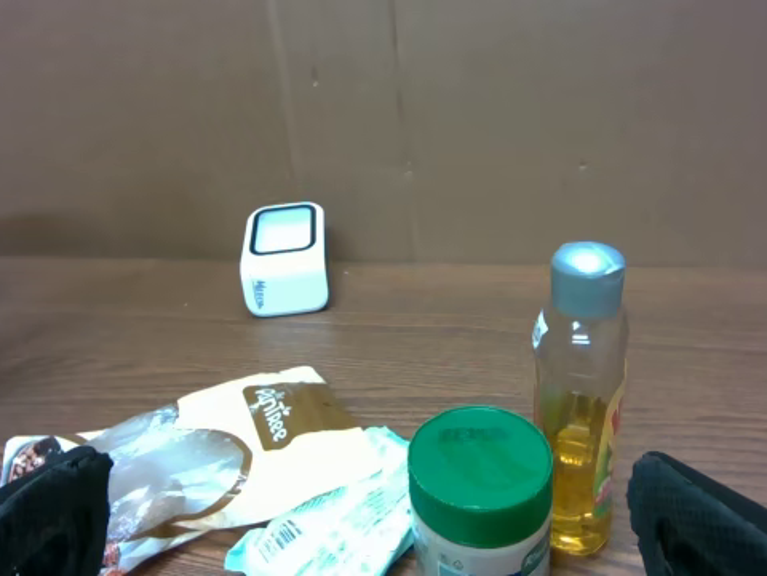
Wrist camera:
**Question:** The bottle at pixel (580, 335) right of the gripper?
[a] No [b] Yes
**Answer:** [b] Yes

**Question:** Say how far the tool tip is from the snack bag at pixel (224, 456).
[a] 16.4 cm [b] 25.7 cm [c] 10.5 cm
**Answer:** [b] 25.7 cm

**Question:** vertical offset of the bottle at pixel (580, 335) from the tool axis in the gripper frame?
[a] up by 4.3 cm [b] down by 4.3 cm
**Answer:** [b] down by 4.3 cm

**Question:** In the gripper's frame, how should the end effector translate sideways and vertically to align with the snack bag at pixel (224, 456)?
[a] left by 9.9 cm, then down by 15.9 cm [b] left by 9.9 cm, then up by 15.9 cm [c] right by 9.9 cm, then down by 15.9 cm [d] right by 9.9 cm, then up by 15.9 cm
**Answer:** [a] left by 9.9 cm, then down by 15.9 cm

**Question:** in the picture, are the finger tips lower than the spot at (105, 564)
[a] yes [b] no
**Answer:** [b] no

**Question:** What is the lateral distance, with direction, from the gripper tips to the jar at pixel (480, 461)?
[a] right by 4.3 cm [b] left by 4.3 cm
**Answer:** [a] right by 4.3 cm

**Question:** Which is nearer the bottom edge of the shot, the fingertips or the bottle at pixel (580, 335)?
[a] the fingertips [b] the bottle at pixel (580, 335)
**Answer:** [a] the fingertips

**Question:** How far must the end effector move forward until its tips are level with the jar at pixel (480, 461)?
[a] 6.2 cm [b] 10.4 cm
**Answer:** [b] 10.4 cm

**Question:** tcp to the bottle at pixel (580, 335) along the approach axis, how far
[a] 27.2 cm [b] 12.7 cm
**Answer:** [b] 12.7 cm

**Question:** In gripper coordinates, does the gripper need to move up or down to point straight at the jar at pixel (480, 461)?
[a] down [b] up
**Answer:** [a] down

